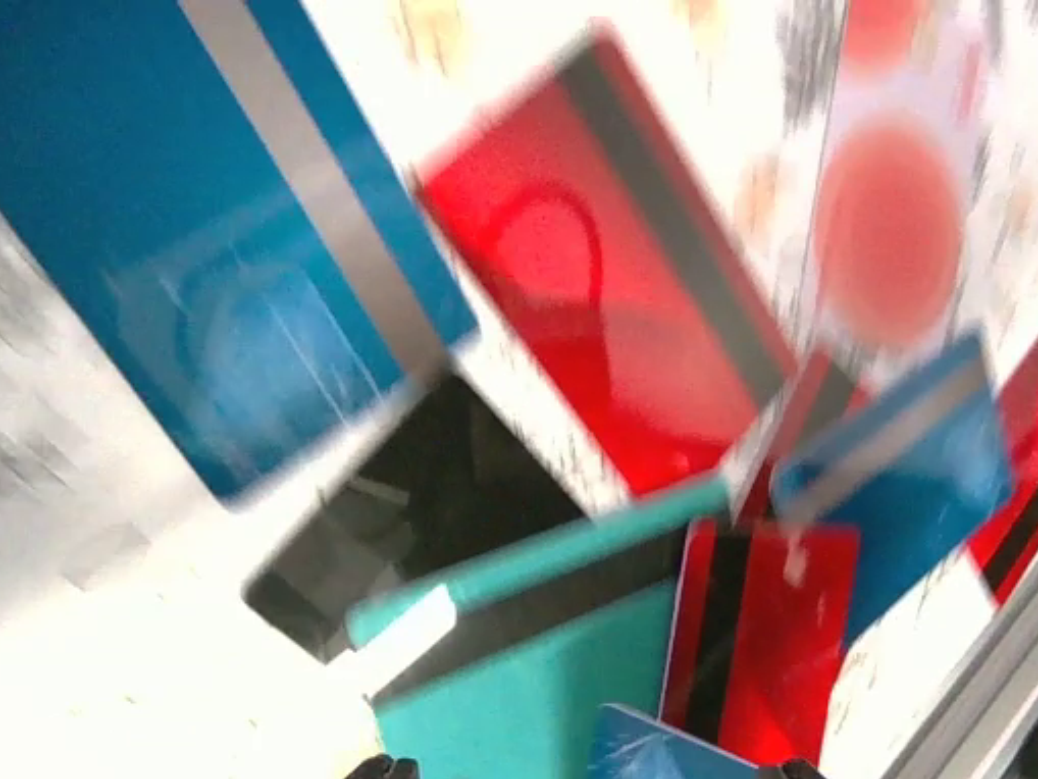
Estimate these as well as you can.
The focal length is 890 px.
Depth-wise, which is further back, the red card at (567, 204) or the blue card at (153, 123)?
red card
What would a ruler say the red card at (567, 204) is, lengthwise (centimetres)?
8.2
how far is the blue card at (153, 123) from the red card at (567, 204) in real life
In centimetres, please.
7.0
